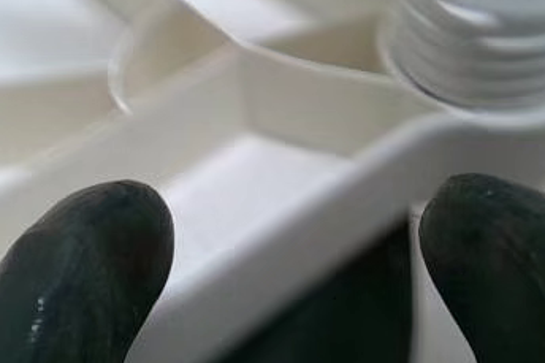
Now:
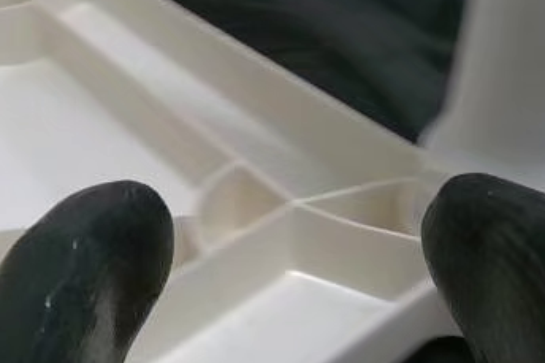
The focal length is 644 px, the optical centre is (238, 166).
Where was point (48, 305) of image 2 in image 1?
on the gripper
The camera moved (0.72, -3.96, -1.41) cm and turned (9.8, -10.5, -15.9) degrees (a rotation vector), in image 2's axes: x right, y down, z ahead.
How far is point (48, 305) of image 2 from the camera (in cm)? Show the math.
Same point in image 1: it moves with the camera, so can't triangulate
Estimated depth ~ 6.4 cm
